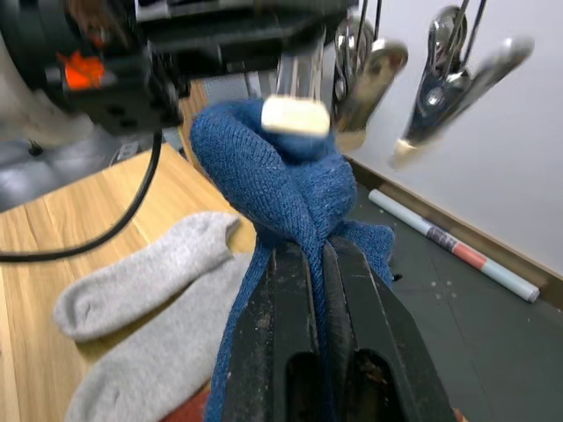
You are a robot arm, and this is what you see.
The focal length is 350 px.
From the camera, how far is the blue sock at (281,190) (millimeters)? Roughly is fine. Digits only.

97

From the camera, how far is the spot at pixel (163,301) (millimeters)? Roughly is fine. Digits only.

295

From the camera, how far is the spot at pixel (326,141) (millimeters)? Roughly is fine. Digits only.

121

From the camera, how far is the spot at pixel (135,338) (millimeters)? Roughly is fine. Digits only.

266

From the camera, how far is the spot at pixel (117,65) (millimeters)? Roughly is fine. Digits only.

110

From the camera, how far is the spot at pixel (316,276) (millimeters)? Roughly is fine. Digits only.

86

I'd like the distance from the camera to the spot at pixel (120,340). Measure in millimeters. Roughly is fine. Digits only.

276

